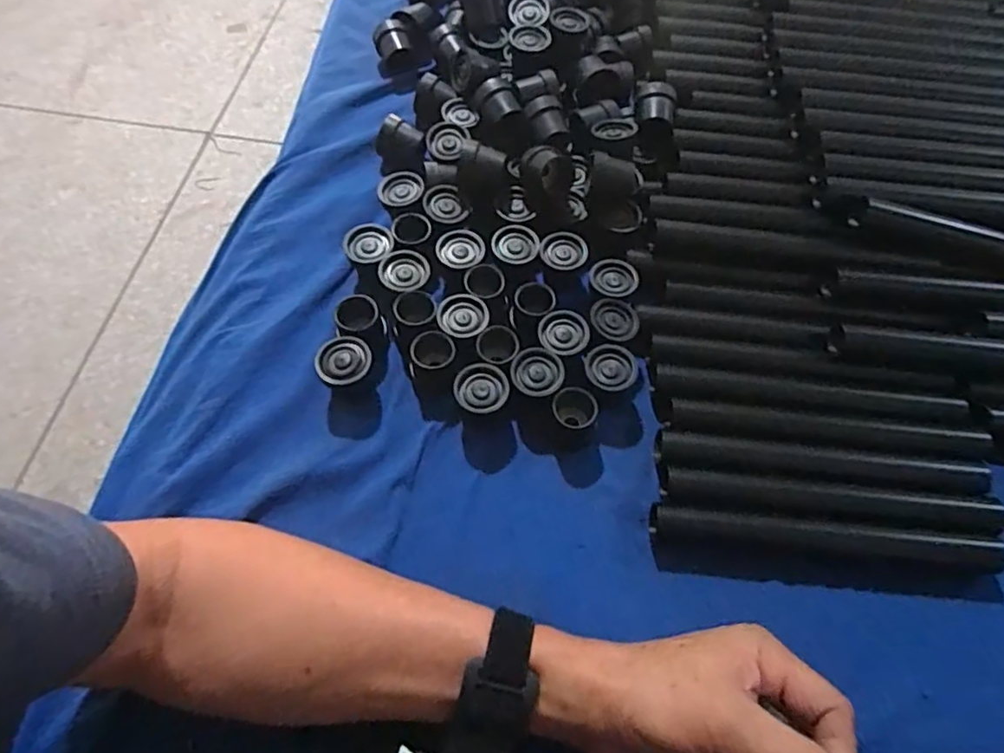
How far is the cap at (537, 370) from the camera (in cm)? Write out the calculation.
Opposite edges: (510, 373), (565, 373)
Physical span ≈ 3.8 cm
Apparent span = 565 - 510 = 55 px
Focal length ≈ 600 px
Distance from the camera = focal length × physical span / apparent span = 600 × 3.8 / 55 = 41.5 cm
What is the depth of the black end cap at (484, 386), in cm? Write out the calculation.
Opposite edges: (452, 389), (510, 389)
Physical span ≈ 3.9 cm
Apparent span = 510 - 452 = 58 px
Distance from the camera = focal length × physical span / apparent span = 600 × 3.9 / 58 = 40.3 cm
